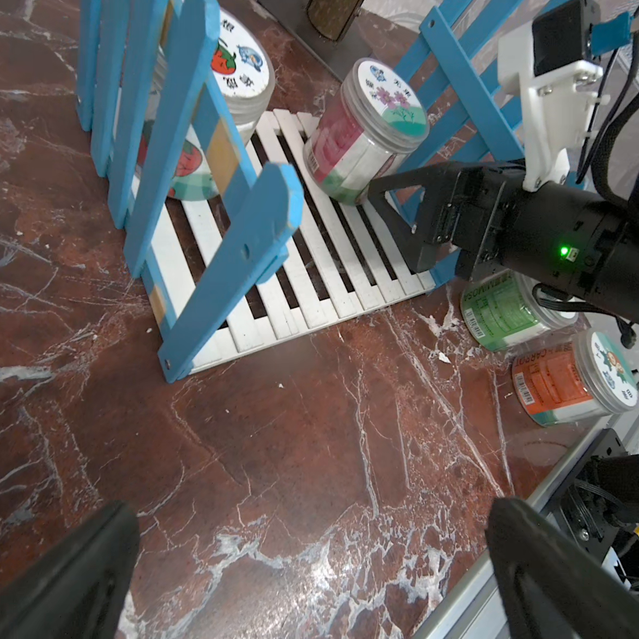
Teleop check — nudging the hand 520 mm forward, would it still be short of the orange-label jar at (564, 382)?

no

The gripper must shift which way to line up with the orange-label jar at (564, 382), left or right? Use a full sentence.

To bring the tool in line with the orange-label jar at (564, 382), nudge it right.

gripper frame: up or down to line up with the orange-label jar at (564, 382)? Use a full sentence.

To aim directly at the orange-label jar at (564, 382), the end effector must shift, in its own frame, down.

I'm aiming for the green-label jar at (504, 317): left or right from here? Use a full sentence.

To reach the green-label jar at (504, 317), the hand has to go right.

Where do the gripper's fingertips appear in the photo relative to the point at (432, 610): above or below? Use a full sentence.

The gripper's fingertips appear above the point at (432, 610) in the photo.

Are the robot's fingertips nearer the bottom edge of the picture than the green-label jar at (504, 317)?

Yes.

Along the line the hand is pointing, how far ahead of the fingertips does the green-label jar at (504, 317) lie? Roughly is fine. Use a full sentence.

Along the gripper's pointing direction, the green-label jar at (504, 317) lies ahead of the fingertips by 11 in.

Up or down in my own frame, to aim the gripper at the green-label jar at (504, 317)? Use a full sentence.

For pointing at the green-label jar at (504, 317), the required vertical shift in gripper coordinates is down.

